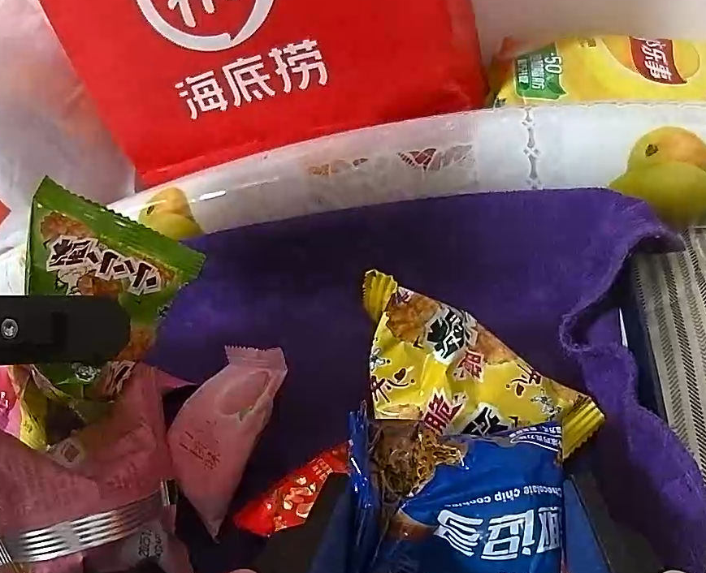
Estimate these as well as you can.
[request] Judging from the image, how far is the blue chocolate-chip cookie packet located at [474, 521] from the yellow packet located at [450, 359]? Round it.
[reply] ~2 inches.
[request] If I'm looking through this camera, how far away is the blue chocolate-chip cookie packet located at [474, 521]? Round it.
[reply] ~4 inches.
[request] Report the depth value at the yellow packet located at [450, 359]. Round it.
[reply] ~6 inches.
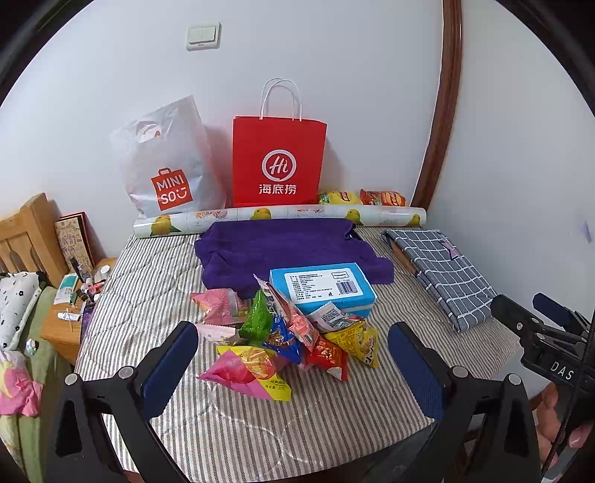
[request] Judging from the image, how far is the purple towel located at [283, 245] from the red paper bag located at [279, 160]? Round it.
[reply] ~8 inches.
[request] If I'm looking through this camera, how far away is the point at [384, 164]? Round it.
[reply] ~28 inches.
[request] Report the depth value at the red paper bag located at [279, 160]. Round it.
[reply] ~20 inches.
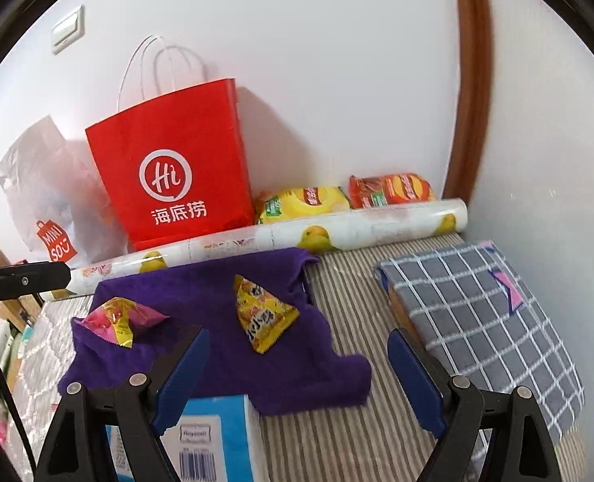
[request] Judging from the image, how far is the point at [339, 102] from the red paper bag located at [172, 176]? Round it.
[reply] ~12 inches.
[request] If I'm looking through this camera, how far away is the red paper bag located at [172, 176]? Round it.
[reply] ~12 inches.
[request] Report the depth value at the point at [291, 149]. Round it.
[reply] ~18 inches.
